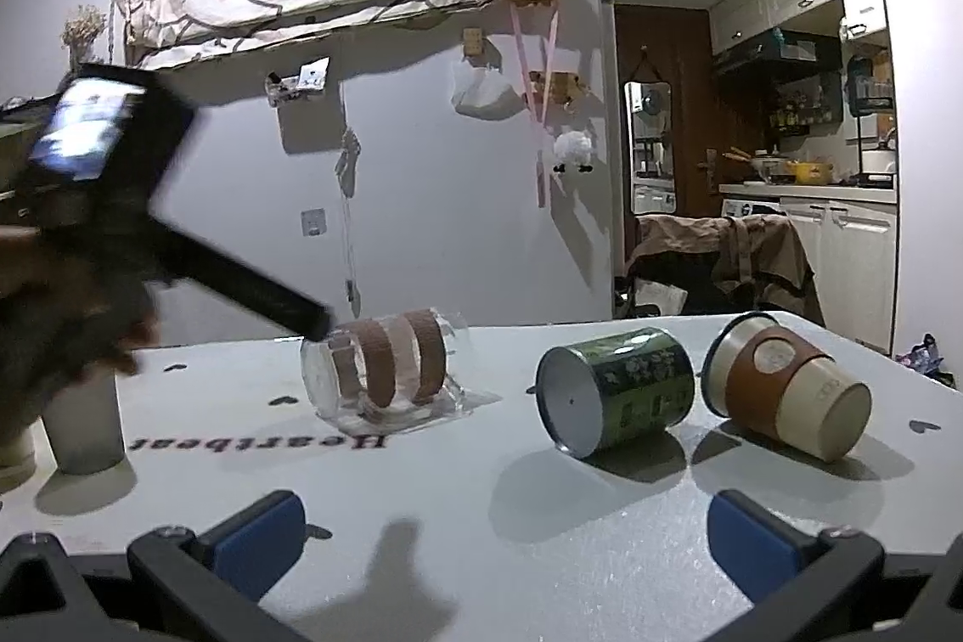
physical length of the green can at [608, 391]: 107 millimeters
width (the green can at [608, 391]): 66 millimeters
estimated depth of the green can at [608, 391]: 373 millimeters
